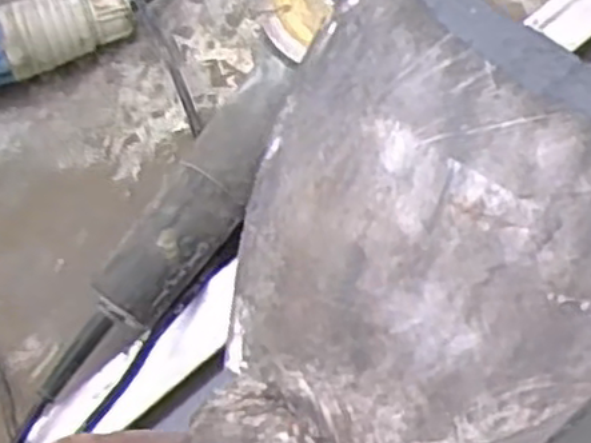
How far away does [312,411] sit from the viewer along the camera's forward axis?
18.6cm

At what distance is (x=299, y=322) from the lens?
0.190m

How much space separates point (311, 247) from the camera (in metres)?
0.192

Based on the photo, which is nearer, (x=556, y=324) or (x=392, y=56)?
(x=556, y=324)

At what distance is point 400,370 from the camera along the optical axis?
7.17 inches

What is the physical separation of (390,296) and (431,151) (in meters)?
0.030

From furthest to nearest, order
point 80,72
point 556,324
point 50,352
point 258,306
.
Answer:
point 80,72
point 50,352
point 258,306
point 556,324

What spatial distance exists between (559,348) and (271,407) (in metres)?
0.056

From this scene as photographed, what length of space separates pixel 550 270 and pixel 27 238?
521 mm

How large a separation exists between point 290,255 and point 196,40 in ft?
1.661

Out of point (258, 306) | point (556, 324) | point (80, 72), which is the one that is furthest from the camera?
point (80, 72)

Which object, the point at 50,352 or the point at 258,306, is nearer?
the point at 258,306

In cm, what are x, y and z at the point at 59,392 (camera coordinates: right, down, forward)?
(-14.3, 10.4, 56.3)

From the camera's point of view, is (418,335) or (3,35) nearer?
(418,335)

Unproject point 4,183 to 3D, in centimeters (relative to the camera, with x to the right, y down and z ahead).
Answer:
(-20.3, -2.6, 64.8)

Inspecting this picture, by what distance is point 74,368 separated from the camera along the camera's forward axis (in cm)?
56.3

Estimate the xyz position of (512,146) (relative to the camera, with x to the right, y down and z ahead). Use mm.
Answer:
(42, -15, 183)

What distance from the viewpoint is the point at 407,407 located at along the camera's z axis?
7.10 inches

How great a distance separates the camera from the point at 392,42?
0.195 m

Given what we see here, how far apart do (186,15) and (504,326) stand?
21.33 inches

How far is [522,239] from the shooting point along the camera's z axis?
0.587ft

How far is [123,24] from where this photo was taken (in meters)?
0.646

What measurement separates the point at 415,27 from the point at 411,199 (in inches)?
1.43
